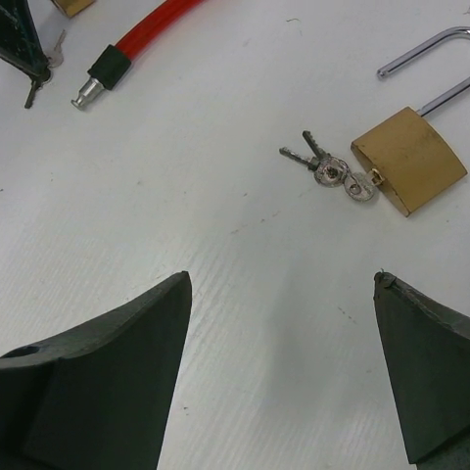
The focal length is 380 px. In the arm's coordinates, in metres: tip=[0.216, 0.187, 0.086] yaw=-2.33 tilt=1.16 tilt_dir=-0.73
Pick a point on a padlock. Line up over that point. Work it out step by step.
Padlock: pixel (409, 157)
Spot straight below the gripper: (291, 301)
Error right in the image ~ 0.071 m
Error up in the image ~ 0.082 m
Image right, in the arm's axes = (cos(yaw), sin(yaw)) = (cos(-2.33), sin(-2.33)) = (-0.688, -0.725)
Image up, in the arm's axes = (-sin(yaw), cos(yaw)) = (0.725, -0.688)
Move = error right * image right + error up * image up = 0.071 * (-0.688, -0.725) + 0.082 * (0.725, -0.688) = (0.011, -0.108) m
Target = tip + move = (0.216, 0.187) + (0.011, -0.108) = (0.227, 0.079) m
Distance to move = sqrt(0.011**2 + (-0.108)**2) = 0.109 m
Lined up already (within 0.02 m)? 0.109 >= 0.02, so no
